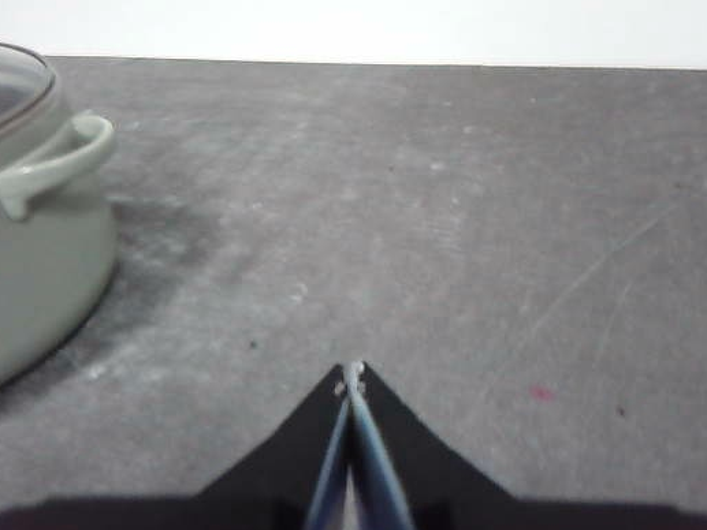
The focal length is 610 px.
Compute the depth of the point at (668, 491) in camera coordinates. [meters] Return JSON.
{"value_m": 0.263}
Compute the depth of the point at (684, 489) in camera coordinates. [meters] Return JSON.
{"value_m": 0.263}
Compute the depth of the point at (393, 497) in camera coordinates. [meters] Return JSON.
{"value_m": 0.083}
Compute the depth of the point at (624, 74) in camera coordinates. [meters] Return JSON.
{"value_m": 0.680}
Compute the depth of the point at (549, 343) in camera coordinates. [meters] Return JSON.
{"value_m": 0.340}
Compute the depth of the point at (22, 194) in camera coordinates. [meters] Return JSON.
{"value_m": 0.285}
